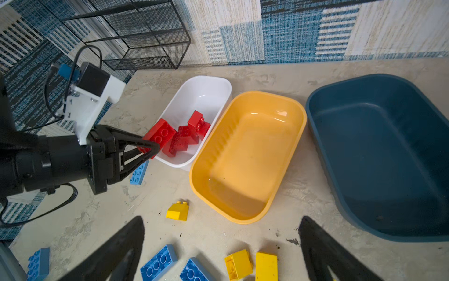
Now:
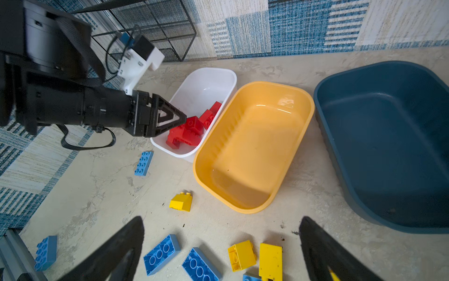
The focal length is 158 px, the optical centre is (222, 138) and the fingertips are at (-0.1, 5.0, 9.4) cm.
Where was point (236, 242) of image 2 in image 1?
[233, 252]
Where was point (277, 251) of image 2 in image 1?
[272, 260]
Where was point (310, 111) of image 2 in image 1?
[303, 120]
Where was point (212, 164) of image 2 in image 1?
[208, 173]
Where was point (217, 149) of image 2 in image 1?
[213, 158]
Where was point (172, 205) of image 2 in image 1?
[169, 215]
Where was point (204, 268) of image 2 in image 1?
[201, 278]
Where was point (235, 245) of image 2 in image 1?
[232, 254]
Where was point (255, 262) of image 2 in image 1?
[252, 270]
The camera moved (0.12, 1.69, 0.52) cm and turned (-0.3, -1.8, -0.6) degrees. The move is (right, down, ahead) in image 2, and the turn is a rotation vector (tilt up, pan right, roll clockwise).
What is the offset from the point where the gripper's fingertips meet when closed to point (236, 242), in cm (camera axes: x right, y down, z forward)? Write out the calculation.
Same point in image 1: (233, 252)
Lens distortion: small
Without the rotation = (233, 252) rotated by (0.3, 1.8, 0.6) degrees = (237, 251)
Parallax in y = 251 - 242 = 9 px, too small to triangulate
Depth by eye: about 27.9 cm
Right of the camera: about 2.6 cm
Down from the camera: about 17.3 cm
From the fingertips = (right, down, depth) - fingertips = (2.6, 17.3, 27.9) - (-0.1, 5.0, 9.4) = (2.7, 12.3, 18.5) cm
Between the fingers? no
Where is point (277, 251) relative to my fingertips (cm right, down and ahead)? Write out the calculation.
Same point in image 1: (272, 260)
Lens distortion: small
Without the rotation = (272, 260) rotated by (0.3, 1.8, 0.6) degrees = (276, 260)
Parallax in y = 260 - 251 = 9 px, too small to triangulate
Depth by eye: about 23.0 cm
Right of the camera: about 8.1 cm
Down from the camera: about 15.5 cm
From the fingertips = (right, down, depth) - fingertips = (8.1, 15.5, 23.0) - (-0.1, 5.0, 9.4) = (8.2, 10.5, 13.6) cm
Between the fingers? no
